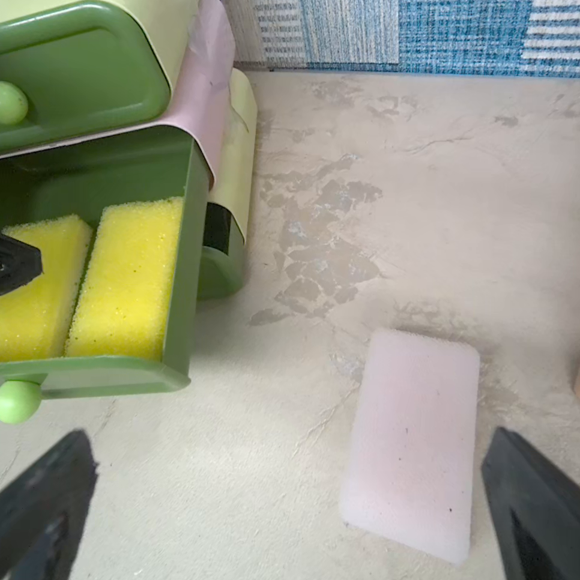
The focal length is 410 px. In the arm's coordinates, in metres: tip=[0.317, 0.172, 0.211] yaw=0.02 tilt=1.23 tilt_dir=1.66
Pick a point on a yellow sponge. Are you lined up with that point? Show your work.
Yellow sponge: pixel (16, 329)
Spot straight below the gripper: (360, 573)
Gap right in the image ~ -0.215 m
Gap up in the image ~ 0.117 m
Image right, in the arm's axes = (cos(yaw), sin(yaw)) = (cos(0.02), sin(0.02)) = (1.000, 0.020)
Image up, in the arm's axes = (-sin(yaw), cos(yaw)) = (-0.020, 1.000)
Move = gap right * image right + gap up * image up = -0.215 * (1.000, 0.020) + 0.117 * (-0.020, 1.000) = (-0.217, 0.113) m
Goal = tip + move = (0.317, 0.172) + (-0.217, 0.113) = (0.100, 0.285) m
Distance to move = sqrt((-0.217)**2 + 0.113**2) = 0.245 m
Lined up (within 0.02 m)? 0.245 >= 0.02, so no
